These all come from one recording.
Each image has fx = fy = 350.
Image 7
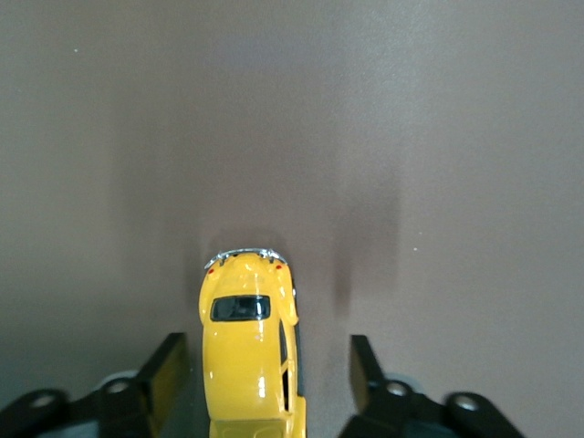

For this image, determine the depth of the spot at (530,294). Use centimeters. 17.7 cm
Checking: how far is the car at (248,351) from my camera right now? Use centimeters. 15.2 cm
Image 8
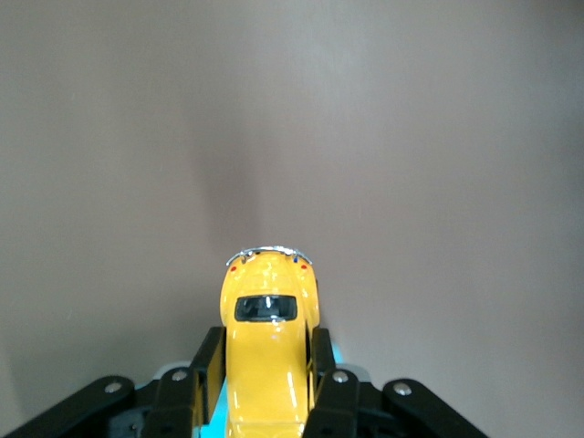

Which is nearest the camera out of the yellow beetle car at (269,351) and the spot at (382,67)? the yellow beetle car at (269,351)
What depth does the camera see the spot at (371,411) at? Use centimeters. 10.6 cm
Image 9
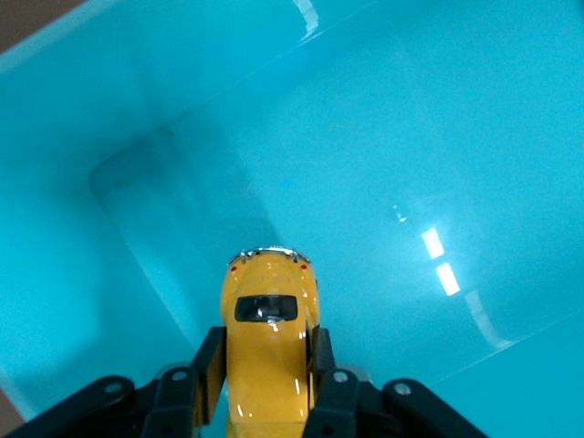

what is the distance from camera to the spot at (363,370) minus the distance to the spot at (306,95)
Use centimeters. -4.7 cm
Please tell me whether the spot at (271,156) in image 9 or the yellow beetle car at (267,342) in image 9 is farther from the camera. the spot at (271,156) in image 9
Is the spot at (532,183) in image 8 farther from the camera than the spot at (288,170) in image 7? yes
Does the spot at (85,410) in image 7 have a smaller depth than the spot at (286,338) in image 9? yes
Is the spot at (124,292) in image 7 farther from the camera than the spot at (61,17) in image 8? no
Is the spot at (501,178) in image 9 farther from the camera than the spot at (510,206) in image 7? yes
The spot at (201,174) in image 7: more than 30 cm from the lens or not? no
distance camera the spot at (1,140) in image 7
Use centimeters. 18.5 cm
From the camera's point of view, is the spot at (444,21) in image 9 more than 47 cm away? no
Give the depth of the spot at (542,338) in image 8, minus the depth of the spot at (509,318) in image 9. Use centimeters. 12.7 cm
